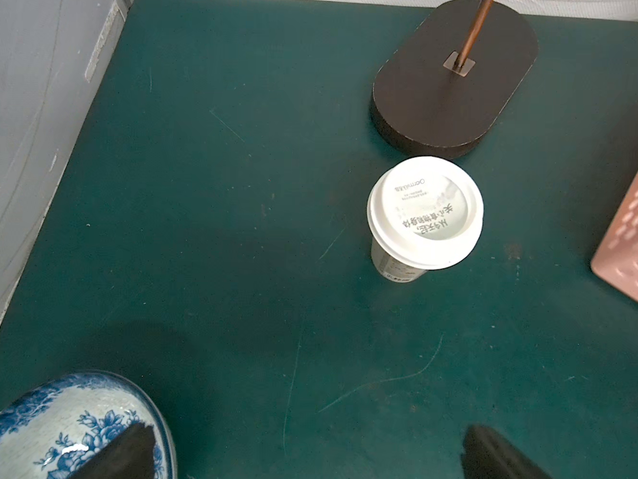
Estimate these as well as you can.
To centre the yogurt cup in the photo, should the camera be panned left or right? Right.
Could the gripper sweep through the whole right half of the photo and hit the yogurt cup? Yes.
